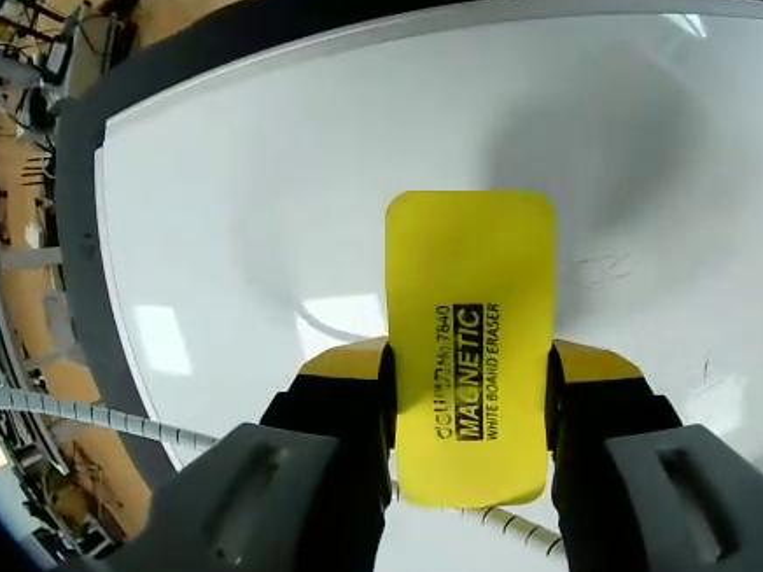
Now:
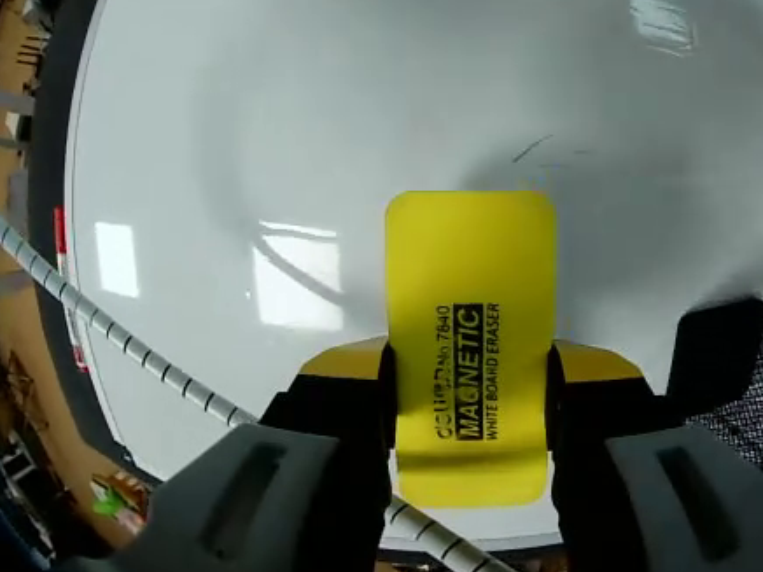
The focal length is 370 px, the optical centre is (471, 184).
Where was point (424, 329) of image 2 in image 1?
moved
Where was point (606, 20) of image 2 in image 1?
hidden
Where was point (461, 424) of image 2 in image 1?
moved
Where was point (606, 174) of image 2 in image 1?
hidden
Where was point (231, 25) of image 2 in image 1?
hidden
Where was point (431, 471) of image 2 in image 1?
moved
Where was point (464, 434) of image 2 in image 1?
moved
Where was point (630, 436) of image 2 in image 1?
on the gripper
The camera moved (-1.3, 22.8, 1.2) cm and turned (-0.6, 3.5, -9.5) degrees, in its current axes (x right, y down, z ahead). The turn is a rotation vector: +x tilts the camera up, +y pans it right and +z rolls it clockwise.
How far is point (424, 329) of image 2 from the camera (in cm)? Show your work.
Same point in image 1: it moved, so can't triangulate
Depth by eye ≈ 9.2 cm
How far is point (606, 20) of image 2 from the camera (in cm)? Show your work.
Same point in image 1: hidden, so can't triangulate
Depth by eye ≈ 17.6 cm
